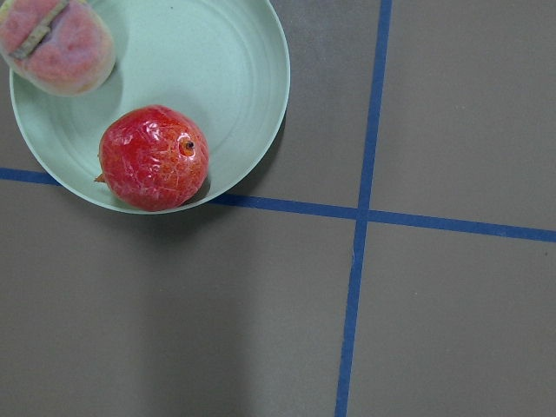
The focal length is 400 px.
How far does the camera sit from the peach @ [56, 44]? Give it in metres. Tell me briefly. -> The distance between the lens and the peach @ [56, 44] is 0.287 m.
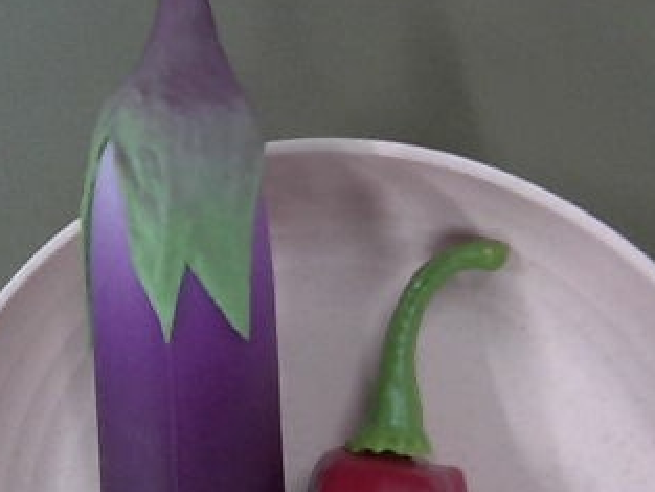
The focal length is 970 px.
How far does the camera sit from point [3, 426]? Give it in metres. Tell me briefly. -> The distance between the lens and point [3, 426] is 0.245 m.
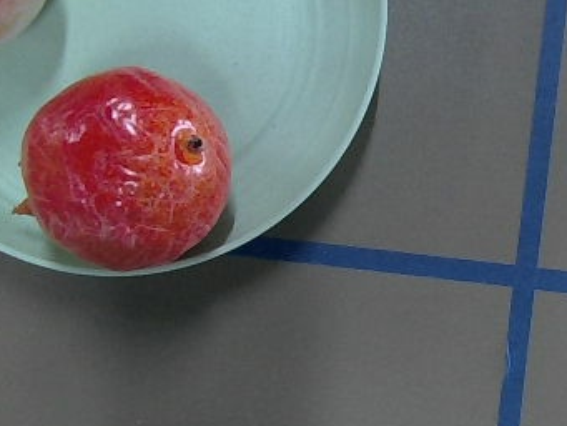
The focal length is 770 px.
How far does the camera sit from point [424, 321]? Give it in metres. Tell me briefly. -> The distance between the lens and point [424, 321] is 0.349 m.
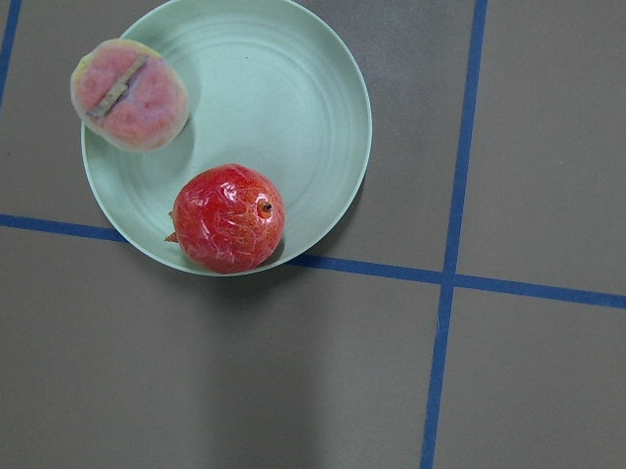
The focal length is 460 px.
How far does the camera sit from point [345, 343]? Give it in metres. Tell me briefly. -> The distance between the lens and point [345, 343] is 0.373 m.
